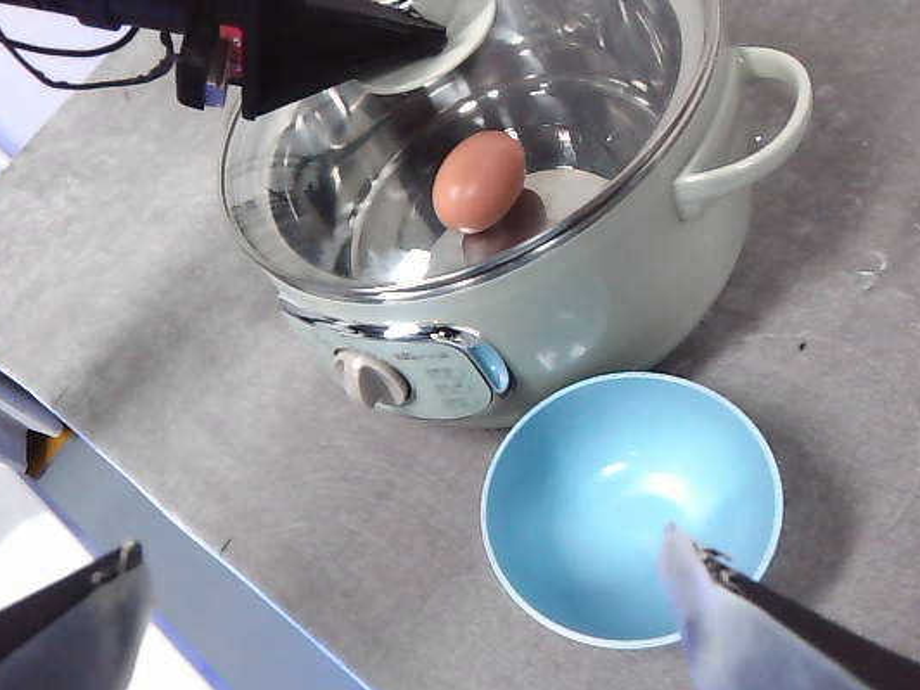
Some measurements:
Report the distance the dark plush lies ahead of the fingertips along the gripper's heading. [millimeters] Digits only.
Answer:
not found
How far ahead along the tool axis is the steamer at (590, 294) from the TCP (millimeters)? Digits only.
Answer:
202
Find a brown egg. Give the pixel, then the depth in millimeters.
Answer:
(478, 178), 392 millimeters
